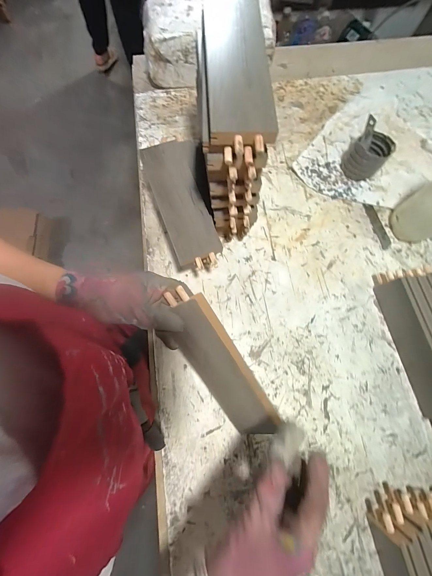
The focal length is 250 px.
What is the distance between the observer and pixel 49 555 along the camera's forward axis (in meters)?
0.142

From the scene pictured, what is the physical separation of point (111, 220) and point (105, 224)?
0.170 ft

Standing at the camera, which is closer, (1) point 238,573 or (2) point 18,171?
(1) point 238,573

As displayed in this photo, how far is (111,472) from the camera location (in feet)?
0.618

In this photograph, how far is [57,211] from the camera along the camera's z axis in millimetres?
1744

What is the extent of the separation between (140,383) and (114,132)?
206.7 cm

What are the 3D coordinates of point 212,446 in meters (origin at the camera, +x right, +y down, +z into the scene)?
(-0.004, 0.224, 0.357)

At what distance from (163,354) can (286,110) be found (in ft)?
1.804

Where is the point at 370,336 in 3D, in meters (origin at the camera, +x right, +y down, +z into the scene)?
(0.249, 0.078, 0.405)

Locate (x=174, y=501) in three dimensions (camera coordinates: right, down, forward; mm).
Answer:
(-56, 286, 337)

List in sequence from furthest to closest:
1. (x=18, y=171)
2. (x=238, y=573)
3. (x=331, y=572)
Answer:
(x=18, y=171) → (x=331, y=572) → (x=238, y=573)

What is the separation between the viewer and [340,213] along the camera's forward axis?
0.464 meters

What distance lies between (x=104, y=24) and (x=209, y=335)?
8.632 ft

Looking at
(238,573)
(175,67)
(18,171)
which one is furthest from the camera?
(18,171)

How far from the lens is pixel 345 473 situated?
35.3 centimetres

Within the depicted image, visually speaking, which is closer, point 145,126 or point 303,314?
point 303,314

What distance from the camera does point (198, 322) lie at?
0.284 metres

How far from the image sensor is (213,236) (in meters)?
0.356

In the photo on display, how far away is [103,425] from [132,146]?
1.959 meters

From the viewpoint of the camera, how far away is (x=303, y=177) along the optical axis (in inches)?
18.88

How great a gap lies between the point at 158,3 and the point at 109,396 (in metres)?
0.686

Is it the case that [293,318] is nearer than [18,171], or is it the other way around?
[293,318]

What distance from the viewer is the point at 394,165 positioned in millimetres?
485
